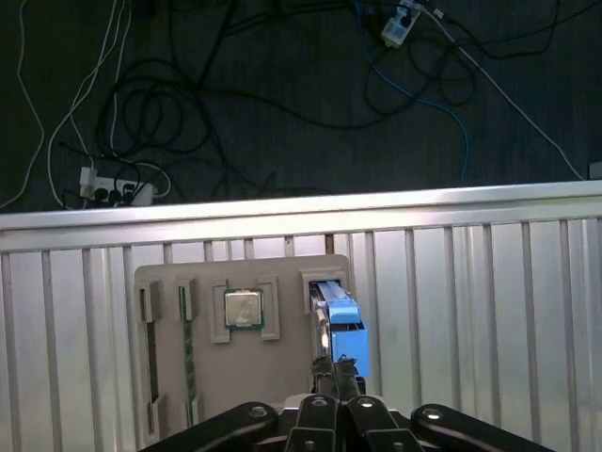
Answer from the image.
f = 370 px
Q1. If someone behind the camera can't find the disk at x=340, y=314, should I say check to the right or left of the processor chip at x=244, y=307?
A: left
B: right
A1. B

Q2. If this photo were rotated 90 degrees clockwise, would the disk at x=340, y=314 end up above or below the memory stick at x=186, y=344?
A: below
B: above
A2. A

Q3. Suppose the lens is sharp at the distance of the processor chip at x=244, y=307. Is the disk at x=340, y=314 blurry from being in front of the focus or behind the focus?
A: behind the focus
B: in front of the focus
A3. B

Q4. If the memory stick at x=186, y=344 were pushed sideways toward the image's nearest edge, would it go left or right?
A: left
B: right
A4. A

